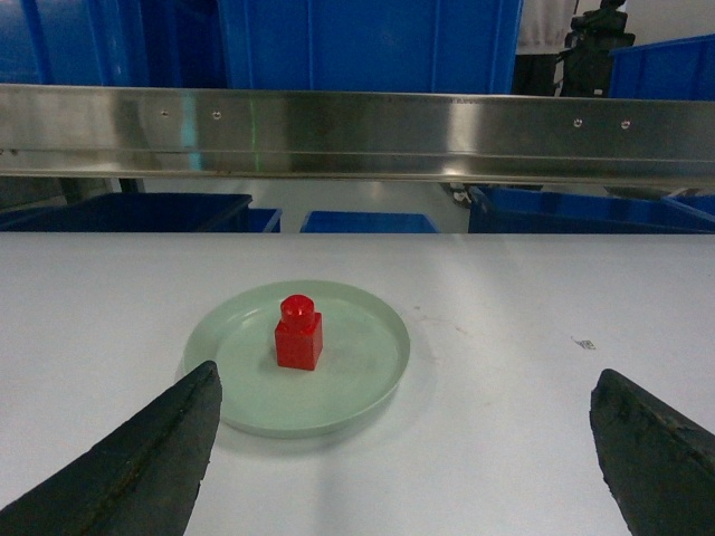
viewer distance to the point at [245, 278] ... 48.6 cm
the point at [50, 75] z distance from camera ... 47.3 cm
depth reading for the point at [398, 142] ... 50.8 cm
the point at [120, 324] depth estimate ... 40.8 cm
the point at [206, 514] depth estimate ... 26.2 cm
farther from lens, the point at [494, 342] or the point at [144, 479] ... the point at [494, 342]
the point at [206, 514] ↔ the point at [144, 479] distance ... 22.7 cm
